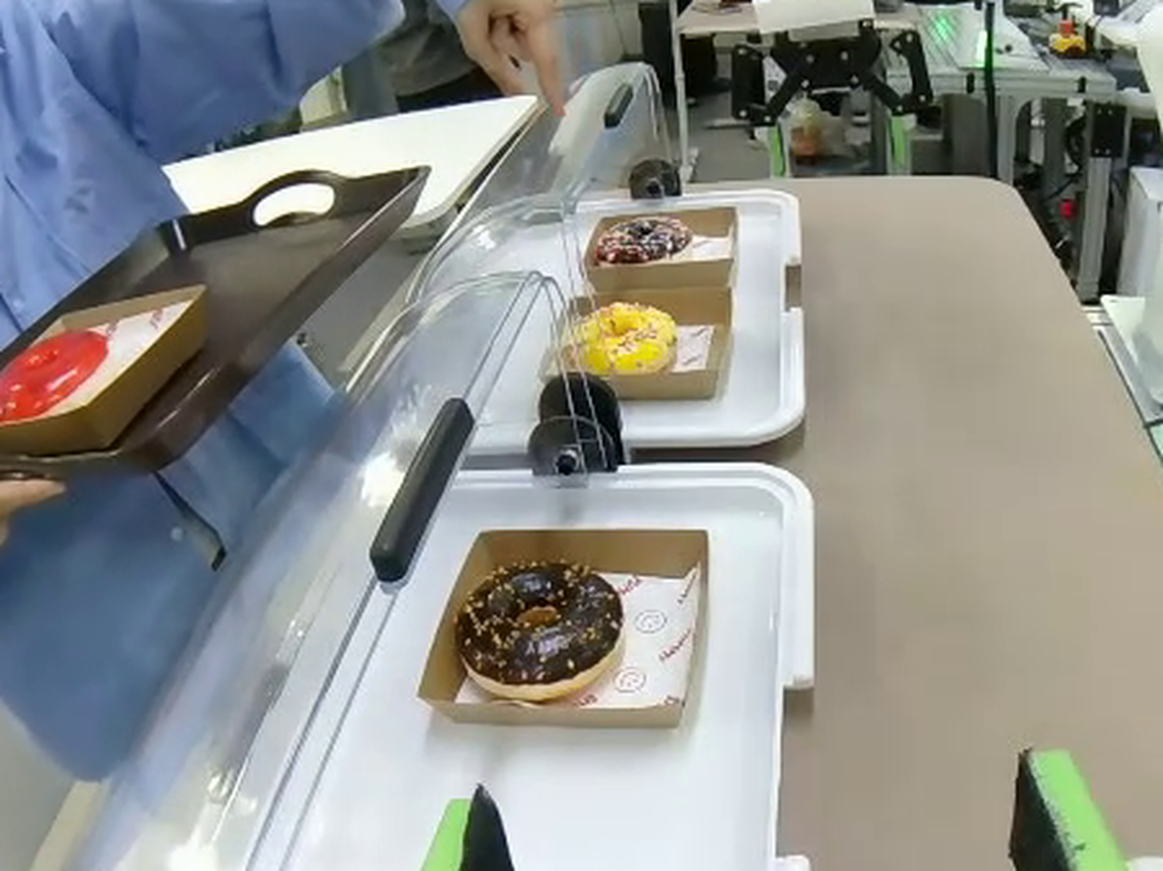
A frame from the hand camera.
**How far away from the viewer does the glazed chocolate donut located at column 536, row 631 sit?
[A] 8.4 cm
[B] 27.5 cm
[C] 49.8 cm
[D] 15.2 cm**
C

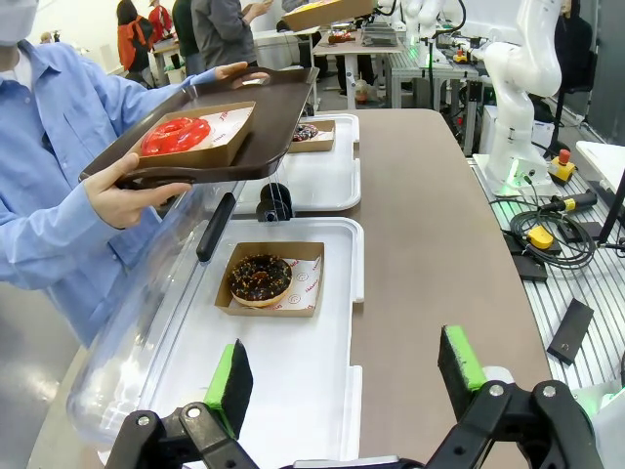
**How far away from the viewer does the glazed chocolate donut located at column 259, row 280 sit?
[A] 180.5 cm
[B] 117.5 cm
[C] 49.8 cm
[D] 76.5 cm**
C

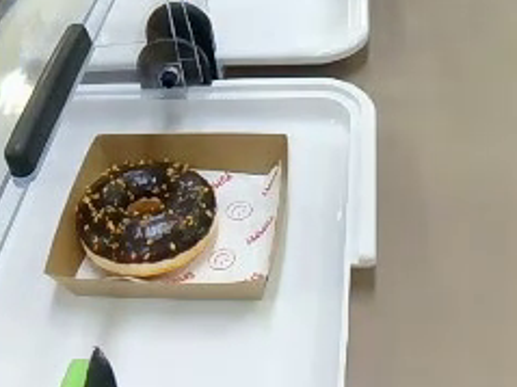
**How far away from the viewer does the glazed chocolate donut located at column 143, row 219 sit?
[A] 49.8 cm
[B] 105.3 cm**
A

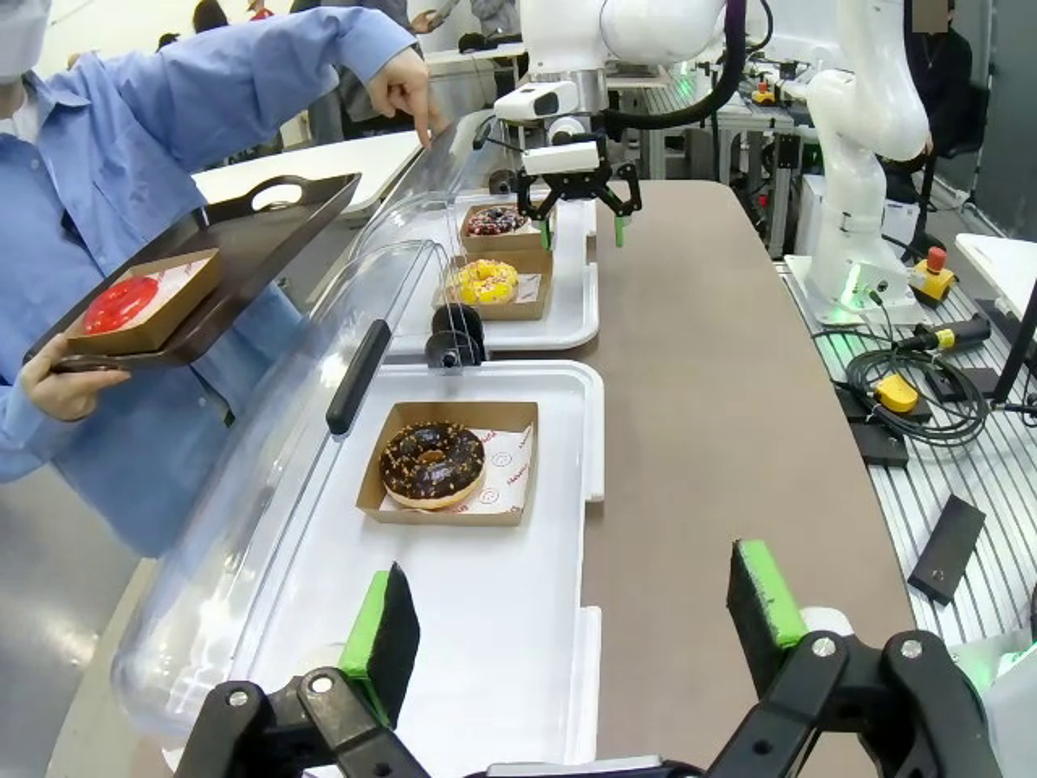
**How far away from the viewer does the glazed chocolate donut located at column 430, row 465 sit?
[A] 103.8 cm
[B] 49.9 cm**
B

